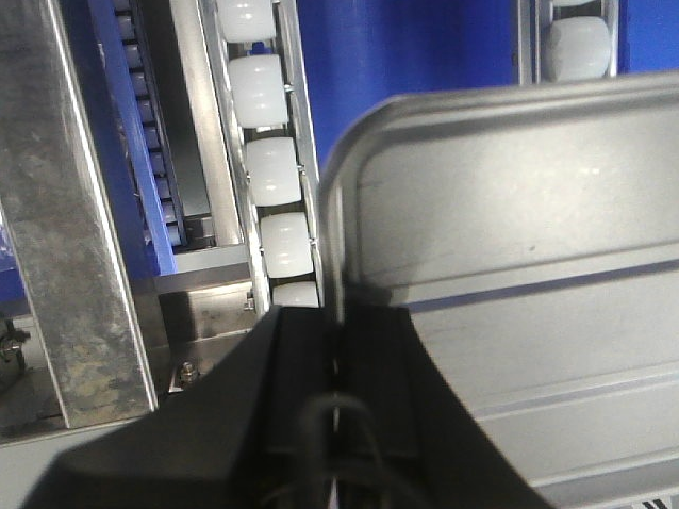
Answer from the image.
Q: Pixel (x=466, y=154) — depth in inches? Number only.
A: 4.4
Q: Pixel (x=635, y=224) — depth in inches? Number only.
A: 5.1
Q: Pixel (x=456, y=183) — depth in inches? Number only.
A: 4.4
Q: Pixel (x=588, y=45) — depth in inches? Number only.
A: 9.2
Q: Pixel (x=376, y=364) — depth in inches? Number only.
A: 3.8
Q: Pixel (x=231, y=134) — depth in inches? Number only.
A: 9.1
